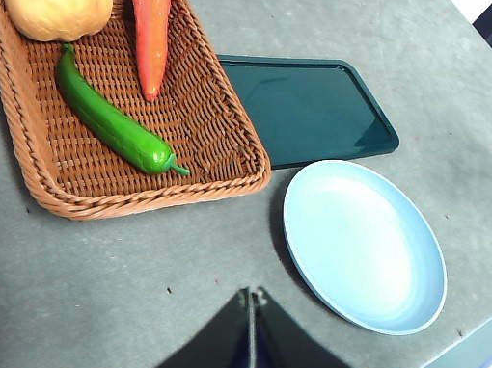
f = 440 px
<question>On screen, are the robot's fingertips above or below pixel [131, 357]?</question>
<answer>The robot's fingertips appear above pixel [131, 357] in the photo.</answer>
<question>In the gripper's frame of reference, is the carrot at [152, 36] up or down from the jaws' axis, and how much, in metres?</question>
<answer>Move 0.084 m up.</answer>
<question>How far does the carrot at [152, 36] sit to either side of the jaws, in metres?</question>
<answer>Should be 0.097 m to the left.</answer>
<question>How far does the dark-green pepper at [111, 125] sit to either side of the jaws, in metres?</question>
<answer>Should be 0.117 m to the left.</answer>
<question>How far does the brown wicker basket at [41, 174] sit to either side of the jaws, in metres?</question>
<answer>Should be 0.137 m to the left.</answer>
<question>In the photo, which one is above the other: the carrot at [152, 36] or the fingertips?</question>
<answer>The carrot at [152, 36] appears above the fingertips in the photo.</answer>
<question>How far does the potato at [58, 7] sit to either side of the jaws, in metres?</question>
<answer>Should be 0.169 m to the left.</answer>
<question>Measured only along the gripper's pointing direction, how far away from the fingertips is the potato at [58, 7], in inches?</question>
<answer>Close to 12.1 in.</answer>
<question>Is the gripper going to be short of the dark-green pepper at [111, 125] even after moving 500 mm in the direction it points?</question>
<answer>no</answer>
